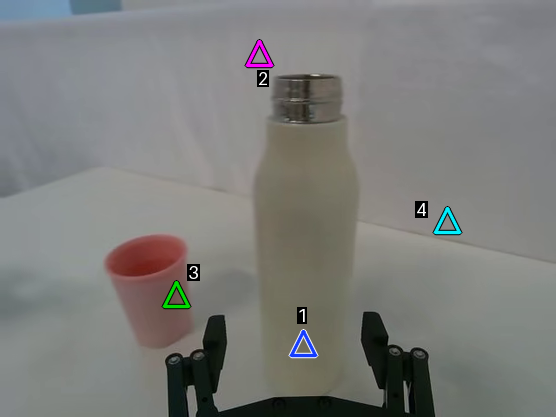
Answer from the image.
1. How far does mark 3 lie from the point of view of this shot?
11.4 inches
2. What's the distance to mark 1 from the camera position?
8.8 inches
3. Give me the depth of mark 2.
18.7 inches
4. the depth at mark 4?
17.7 inches
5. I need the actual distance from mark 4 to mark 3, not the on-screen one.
13.9 inches
